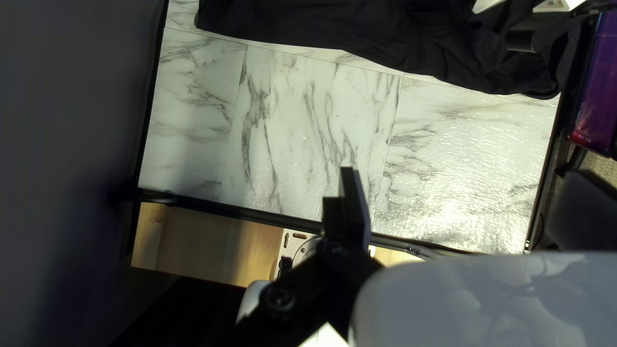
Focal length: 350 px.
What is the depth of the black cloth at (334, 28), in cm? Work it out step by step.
Actual size: about 68.3 cm
Endpoints: (197, 15), (562, 51)
Apparent size = sqrt((562 - 197)^2 + (51 - 15)^2) = 367 px
Distance from the camera = focal length * actual size / apparent size = 350 * 68.3 / 367 = 65.1 cm
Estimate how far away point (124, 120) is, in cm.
63.2
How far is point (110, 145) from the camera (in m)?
0.605
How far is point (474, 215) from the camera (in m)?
0.691
